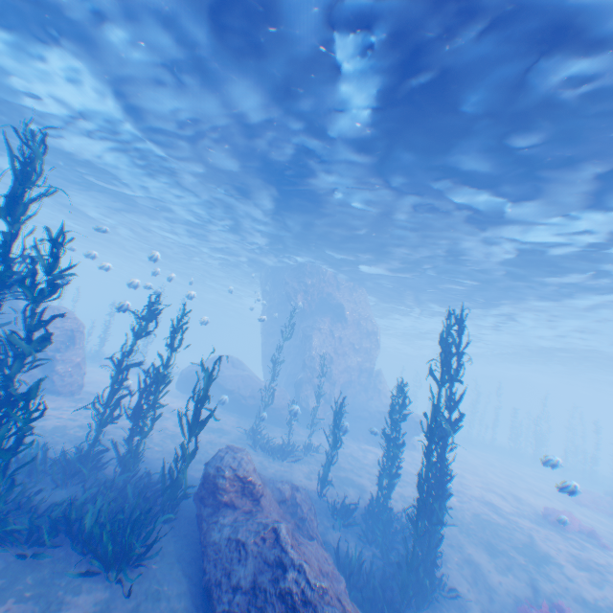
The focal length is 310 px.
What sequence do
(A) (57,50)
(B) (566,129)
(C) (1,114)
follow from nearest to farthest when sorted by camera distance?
(B) (566,129) → (A) (57,50) → (C) (1,114)

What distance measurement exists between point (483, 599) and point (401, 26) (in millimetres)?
16303

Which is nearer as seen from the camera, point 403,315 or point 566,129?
point 566,129

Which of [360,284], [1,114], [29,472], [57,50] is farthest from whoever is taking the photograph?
[360,284]

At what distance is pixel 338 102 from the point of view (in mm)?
9492

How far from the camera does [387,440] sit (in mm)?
11773

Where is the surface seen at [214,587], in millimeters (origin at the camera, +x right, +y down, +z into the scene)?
(-1887, 5740, 6258)

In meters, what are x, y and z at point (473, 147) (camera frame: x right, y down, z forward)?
(5.41, -5.13, 9.91)

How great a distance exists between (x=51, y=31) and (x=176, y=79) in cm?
386

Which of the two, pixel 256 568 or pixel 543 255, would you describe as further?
pixel 543 255

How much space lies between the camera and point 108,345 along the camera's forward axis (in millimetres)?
45594

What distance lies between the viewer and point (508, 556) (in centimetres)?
1166

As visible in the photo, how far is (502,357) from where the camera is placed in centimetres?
4684

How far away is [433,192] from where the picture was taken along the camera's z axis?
12.6 meters

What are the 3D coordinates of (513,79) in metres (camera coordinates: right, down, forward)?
(5.14, -5.62, 7.60)

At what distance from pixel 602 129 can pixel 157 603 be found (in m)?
15.1

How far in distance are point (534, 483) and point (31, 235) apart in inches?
2630

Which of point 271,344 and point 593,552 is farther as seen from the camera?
point 271,344

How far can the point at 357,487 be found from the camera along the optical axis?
14203mm

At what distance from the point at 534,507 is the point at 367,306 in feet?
60.2

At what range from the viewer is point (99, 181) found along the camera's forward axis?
20.0 m

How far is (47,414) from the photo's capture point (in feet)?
42.6

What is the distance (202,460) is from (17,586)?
736cm
